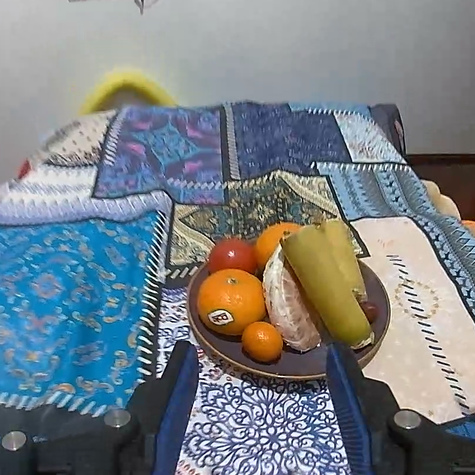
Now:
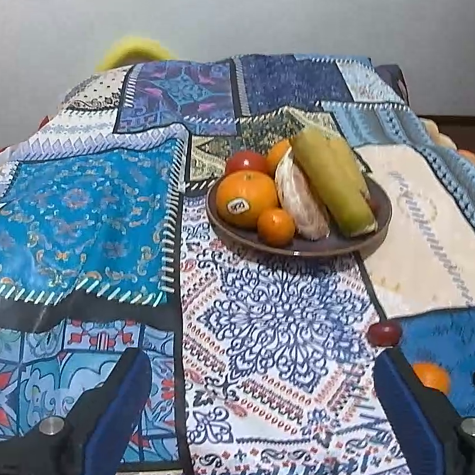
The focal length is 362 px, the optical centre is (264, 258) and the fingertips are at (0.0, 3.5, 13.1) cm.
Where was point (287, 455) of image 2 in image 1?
out of view
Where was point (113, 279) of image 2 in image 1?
[86, 391]
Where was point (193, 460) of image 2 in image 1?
out of view
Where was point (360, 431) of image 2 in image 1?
out of view
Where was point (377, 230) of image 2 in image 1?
[374, 343]
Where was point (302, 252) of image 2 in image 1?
[290, 375]
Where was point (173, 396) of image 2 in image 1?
out of view
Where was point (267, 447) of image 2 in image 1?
out of view
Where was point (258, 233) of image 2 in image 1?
[243, 345]
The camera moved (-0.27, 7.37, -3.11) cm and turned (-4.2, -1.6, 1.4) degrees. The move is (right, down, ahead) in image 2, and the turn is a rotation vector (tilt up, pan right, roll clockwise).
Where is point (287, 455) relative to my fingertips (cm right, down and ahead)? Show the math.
Same point in image 1: out of view, so can't triangulate
Depth ≈ 19.8 cm
Right of the camera ≈ 1.4 cm
Down from the camera ≈ 12.1 cm
From the fingertips = (right, down, depth) - fingertips = (1.4, 12.1, 19.8) - (0.0, 3.5, 13.1) = (1.4, 8.6, 6.7) cm
Would the fingertips close on that exact spot? no
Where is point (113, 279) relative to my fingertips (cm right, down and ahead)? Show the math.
Same point in image 1: (86, 391)
Lens distortion: too large to triangulate
Depth ≈ 29.6 cm
Right of the camera ≈ -13.2 cm
Down from the camera ≈ 1.8 cm
From the fingertips = (right, down, depth) - fingertips = (-13.2, 1.8, 29.6) - (0.0, 3.5, 13.1) = (-13.2, -1.7, 16.5) cm
Would the fingertips close on that exact spot? no
